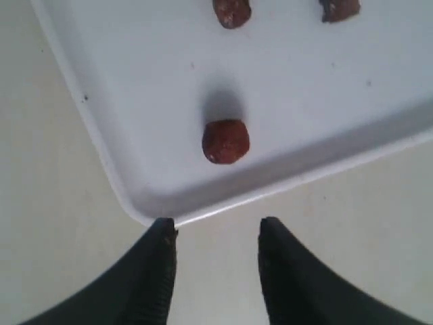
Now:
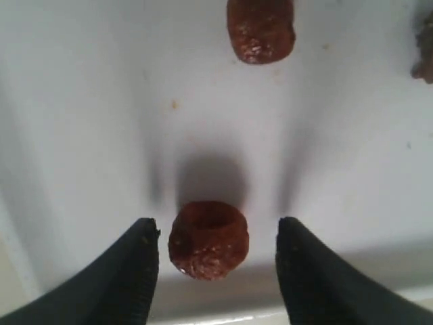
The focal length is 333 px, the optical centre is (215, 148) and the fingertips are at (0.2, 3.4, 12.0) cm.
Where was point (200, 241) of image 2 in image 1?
[220, 133]
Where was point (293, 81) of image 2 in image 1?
[257, 37]
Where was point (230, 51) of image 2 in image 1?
[217, 23]
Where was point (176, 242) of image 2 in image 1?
[206, 140]
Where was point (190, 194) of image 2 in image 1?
[211, 116]
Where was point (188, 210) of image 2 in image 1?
[211, 124]
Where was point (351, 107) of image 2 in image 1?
[292, 47]
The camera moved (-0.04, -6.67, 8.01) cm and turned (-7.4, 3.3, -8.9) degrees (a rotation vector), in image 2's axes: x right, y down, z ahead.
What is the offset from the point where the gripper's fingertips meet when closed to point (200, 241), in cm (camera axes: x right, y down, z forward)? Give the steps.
Match in image 1: (220, 133)
Lens distortion: small
Corrected for the turn = (220, 133) rotated by (7.4, -3.3, 8.9) degrees = (206, 89)
Shift in y = 89 - 241 = -152 px
Pixels from centre = 89 - 148 = -59 px
Depth = (focal length * move down - pixels from centre * move ahead) / shift = (333 * (-6.67) - (-59) * 8.01) / (-152) = (-2221.11 - (-472.59)) / (-152) = -1748.52 / (-152) = 11.5 cm
Right of the camera = (x - centre x) * depth / focal length = (200 - 215) * 11.5 / 333 = -0.5 cm
Down from the camera = (y - centre y) * depth / focal length = (241 - 148) * 11.5 / 333 = 3.2 cm
Offset = (right, down, depth) - fingertips = (-0.5, 3.2, 11.5) - (0.2, 3.4, 12.0) = (-0.7, -0.2, -0.5) cm
Between the fingers? yes
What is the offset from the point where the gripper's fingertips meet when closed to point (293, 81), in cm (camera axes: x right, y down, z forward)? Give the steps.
Match in image 1: (257, 37)
Lens distortion: small
Corrected for the turn = (257, 37) rotated by (7.4, -3.3, 8.9) degrees = (260, -5)
Shift in y = -5 - 81 = -86 px
Pixels from centre = -5 - 148 = -153 px
Depth = (focal length * move down - pixels from centre * move ahead) / shift = (333 * (-6.67) - (-153) * 8.01) / (-86) = (-2221.11 - (-1225.53)) / (-86) = -995.58 / (-86) = 11.6 cm
Right of the camera = (x - centre x) * depth / focal length = (293 - 215) * 11.6 / 333 = 2.7 cm
Down from the camera = (y - centre y) * depth / focal length = (81 - 148) * 11.6 / 333 = -2.3 cm
Offset = (right, down, depth) - fingertips = (2.7, -2.3, 11.6) - (0.2, 3.4, 12.0) = (2.5, -5.7, -0.4) cm
Between the fingers? no
